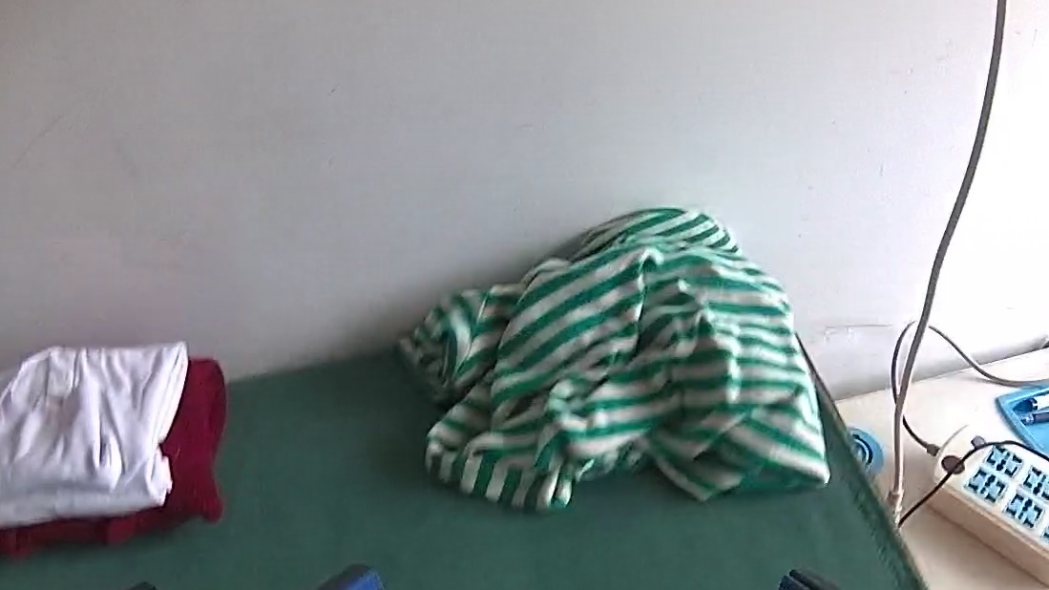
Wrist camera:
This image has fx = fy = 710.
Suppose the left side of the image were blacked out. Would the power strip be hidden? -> no
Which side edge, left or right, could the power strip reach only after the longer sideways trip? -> left
